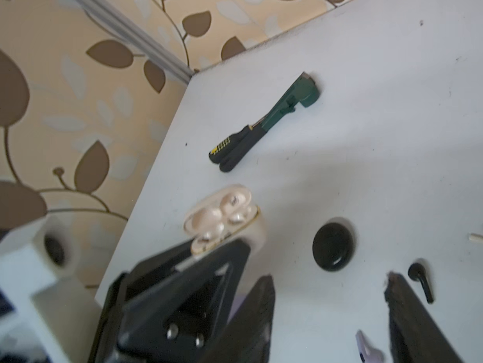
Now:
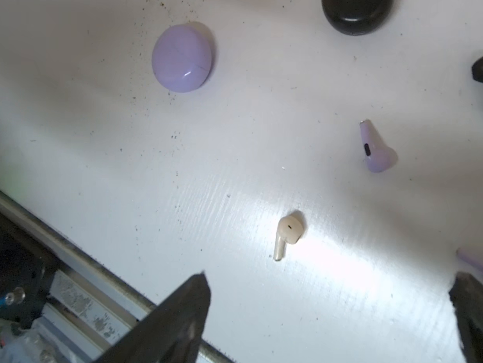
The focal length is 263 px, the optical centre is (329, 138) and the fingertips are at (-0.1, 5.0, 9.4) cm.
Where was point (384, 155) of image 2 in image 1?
[375, 359]
